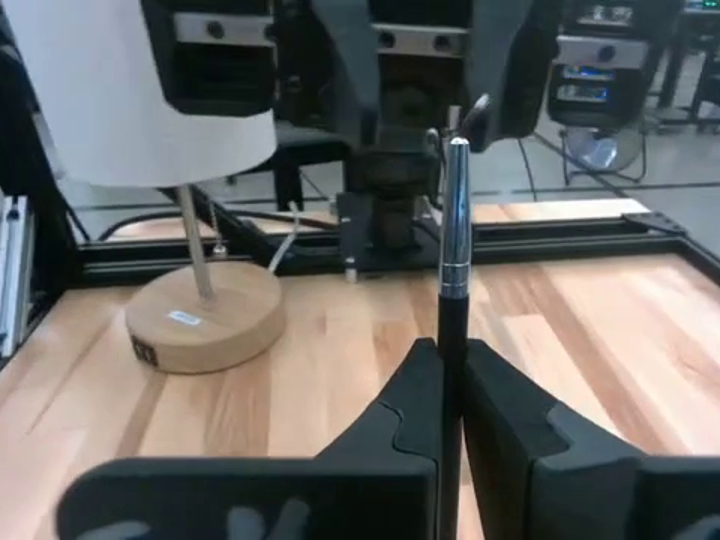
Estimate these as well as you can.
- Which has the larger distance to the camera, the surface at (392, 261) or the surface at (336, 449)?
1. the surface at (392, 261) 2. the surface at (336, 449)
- 1
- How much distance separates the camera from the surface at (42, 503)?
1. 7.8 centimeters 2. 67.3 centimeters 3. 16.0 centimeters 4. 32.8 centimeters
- 4
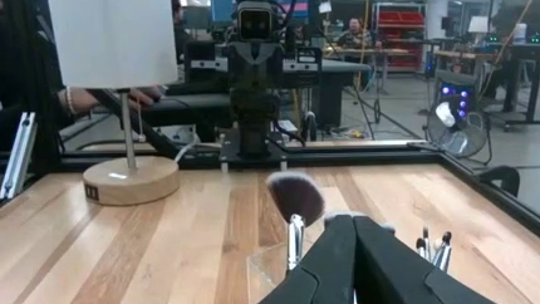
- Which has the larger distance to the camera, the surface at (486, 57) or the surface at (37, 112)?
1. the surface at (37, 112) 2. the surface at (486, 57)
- 2
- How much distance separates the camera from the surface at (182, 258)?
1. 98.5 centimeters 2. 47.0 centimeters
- 2
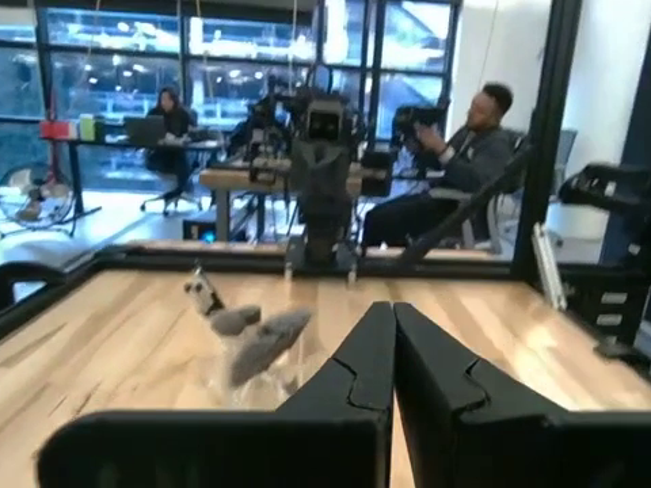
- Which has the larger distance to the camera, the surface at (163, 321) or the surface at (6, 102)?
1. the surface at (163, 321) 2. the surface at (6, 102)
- 2
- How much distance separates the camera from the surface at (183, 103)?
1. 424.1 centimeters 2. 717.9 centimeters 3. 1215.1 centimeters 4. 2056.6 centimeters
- 1
